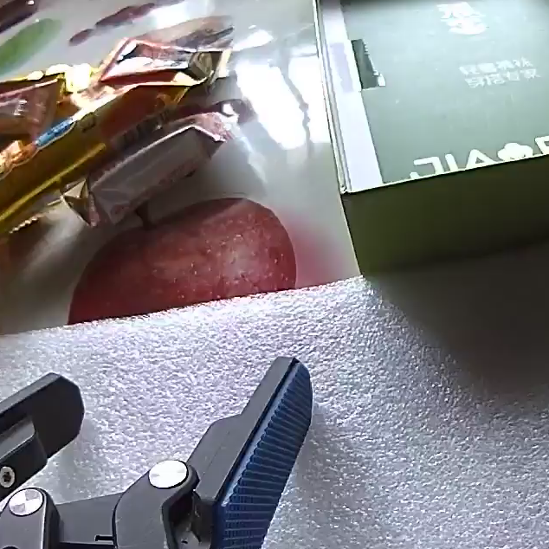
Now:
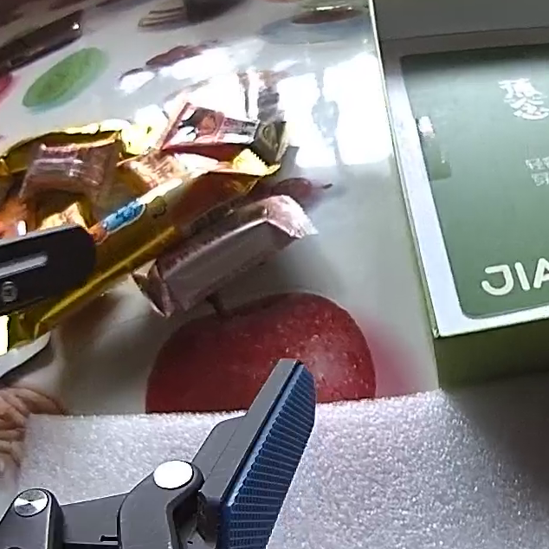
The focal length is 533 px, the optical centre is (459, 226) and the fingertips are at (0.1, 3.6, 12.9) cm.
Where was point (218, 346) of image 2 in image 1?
[142, 254]
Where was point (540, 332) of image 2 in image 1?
[458, 195]
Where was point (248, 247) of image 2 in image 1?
[175, 155]
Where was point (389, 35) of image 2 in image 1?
out of view
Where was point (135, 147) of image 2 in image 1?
[76, 86]
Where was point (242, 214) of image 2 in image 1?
[171, 126]
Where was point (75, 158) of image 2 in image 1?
[20, 99]
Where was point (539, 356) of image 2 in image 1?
[464, 233]
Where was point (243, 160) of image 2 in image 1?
[175, 80]
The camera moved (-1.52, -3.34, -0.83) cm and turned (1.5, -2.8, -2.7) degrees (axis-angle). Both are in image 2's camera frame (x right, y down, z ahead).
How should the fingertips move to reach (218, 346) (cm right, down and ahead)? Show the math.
Match in image 1: (142, 254)
Lens distortion: too large to triangulate
Depth by eye ≈ 17.2 cm
Right of the camera ≈ -8.5 cm
Down from the camera ≈ 4.3 cm
Offset = (right, down, depth) - fingertips = (-8.5, 4.3, 17.2) - (0.1, 3.6, 12.9) = (-8.6, 0.7, 4.3) cm
If I closed now, would that point be between the fingertips? no
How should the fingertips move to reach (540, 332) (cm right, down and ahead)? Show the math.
Match in image 1: (458, 195)
Lens distortion: small
Corrected for the turn = (458, 195) rotated by (-1.5, 2.8, 2.7) degrees = (485, 210)
Parallax in y = 210 - 332 = -122 px
Pixels from centre = 210 - 226 = -16 px
Depth = (focal length · move down - pixels from centre · move ahead) / parallax = (533 · (-3.34) - (-16) · (-0.83)) / (-122) = (-1780.22 - 13.28) / (-122) = -1793.5 / (-122) = 14.7 cm
Right of the camera = (x - centre x) · depth / focal length = (540 - 459) · 14.7 / 533 = 2.2 cm
Down from the camera = (y - centre y) · depth / focal length = (332 - 226) · 14.7 / 533 = 2.9 cm
Offset = (right, down, depth) - fingertips = (2.2, 2.9, 14.7) - (0.1, 3.6, 12.9) = (2.1, -0.7, 1.8) cm
If I closed now, would that point be between the fingertips? no
